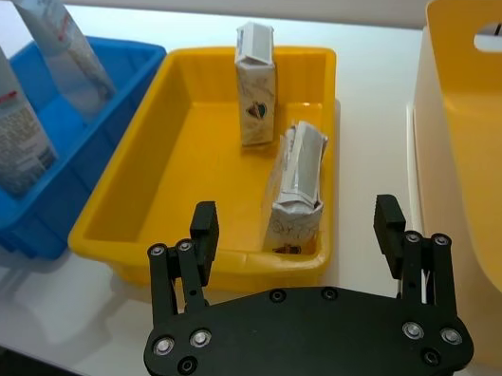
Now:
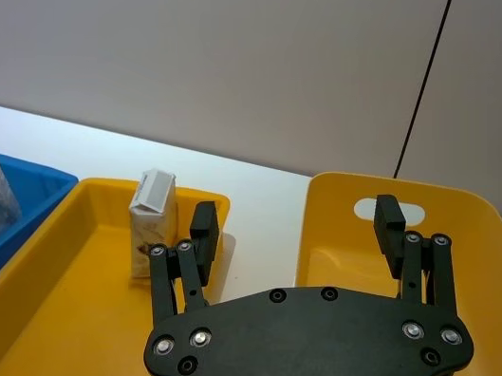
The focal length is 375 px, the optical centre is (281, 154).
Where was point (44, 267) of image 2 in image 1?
[155, 140]
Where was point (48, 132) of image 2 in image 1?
[114, 22]
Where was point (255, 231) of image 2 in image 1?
[357, 89]
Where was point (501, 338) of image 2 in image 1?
out of view
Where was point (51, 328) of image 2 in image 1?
[177, 196]
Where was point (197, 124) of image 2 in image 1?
out of view
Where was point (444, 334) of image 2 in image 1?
on the gripper
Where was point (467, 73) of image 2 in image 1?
out of view
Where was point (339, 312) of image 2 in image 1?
on the gripper
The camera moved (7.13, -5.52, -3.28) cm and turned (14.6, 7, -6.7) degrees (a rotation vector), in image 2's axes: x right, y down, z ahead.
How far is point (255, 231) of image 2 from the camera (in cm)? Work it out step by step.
Match in image 1: (357, 89)
Lens distortion: small
Without the rotation = (357, 89) rotated by (-14.6, -7, 6.7) degrees = (311, 192)
Shift in x = 311 - 255 = 56 px
Pixels from centre = 311 - 281 = 30 px
Depth = (focal length * move right - pixels from centre * move ahead) / shift = (375 * 7.13 - 30 * (-3.28)) / 56 = (2673.75 - (-98.4)) / 56 = 2772.15 / 56 = 49.5 cm
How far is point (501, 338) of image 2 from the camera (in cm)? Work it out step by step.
Match in image 1: out of view, so can't triangulate
Depth by eye ~ 34.8 cm
